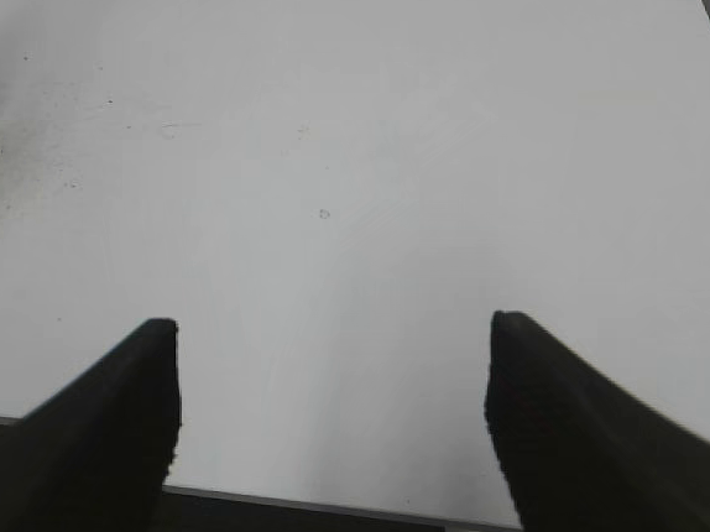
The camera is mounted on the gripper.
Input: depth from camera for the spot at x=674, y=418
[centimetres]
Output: 35.0
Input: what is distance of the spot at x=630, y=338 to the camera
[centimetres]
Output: 37.6
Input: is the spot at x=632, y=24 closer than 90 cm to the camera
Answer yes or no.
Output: yes
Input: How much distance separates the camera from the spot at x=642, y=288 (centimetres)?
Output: 39.5
